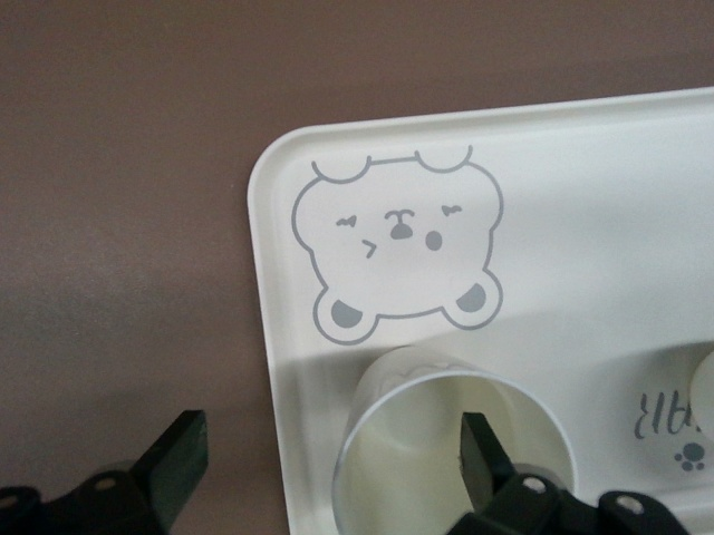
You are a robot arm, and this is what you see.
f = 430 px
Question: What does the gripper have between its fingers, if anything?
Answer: The gripper is open, with one finger over the mouth of a white container and the other off to its side, and it doesn't appear to have lifted anything.

Question: I'm checking: the spot at (280, 207) further than 9.5 centimeters from the camera? (yes/no)
Answer: Yes.

Question: What distance separates the bear drawing at (396, 251) from the camera?
Answer: 21.2 centimeters.

Question: Where along the depth axis is the spot at (674, 146), counting from the camera?
Answer: 21.7 centimeters.

Question: Quick one: depth of the spot at (187, 207)?
Answer: 21.0 centimeters.

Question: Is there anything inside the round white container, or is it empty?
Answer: Looks empty

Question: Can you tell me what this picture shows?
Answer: A black two-fingered gripper is over a white tray with an upside-down cartoon bear face printed on it, with a round white container on the tray and a brown surface underneath.

